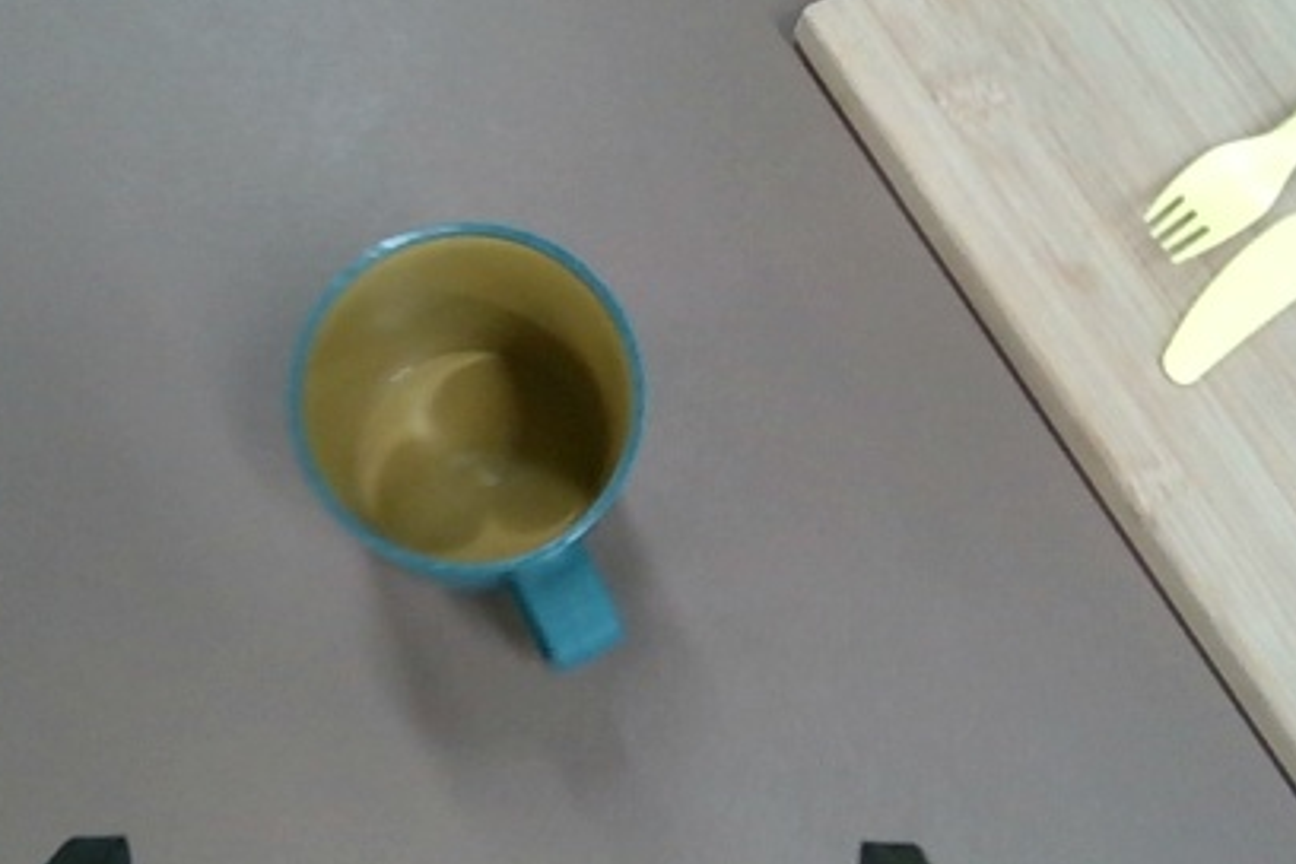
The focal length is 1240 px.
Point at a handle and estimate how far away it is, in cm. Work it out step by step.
Position in the image: (567, 601)
Edges: (543, 559), (591, 656)
Apparent size = sqrt((591 - 543)^2 + (656 - 559)^2) = 108 px
Real size: about 2.6 cm
Distance = focal length * real size / apparent size = 1240 * 2.6 / 108 = 29.9 cm
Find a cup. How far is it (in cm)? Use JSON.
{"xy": [468, 401], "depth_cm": 38.1}
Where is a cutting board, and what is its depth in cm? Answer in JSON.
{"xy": [1145, 14], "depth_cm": 40.3}
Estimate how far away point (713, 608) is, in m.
0.373
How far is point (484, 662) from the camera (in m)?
0.367
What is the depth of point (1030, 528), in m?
0.383
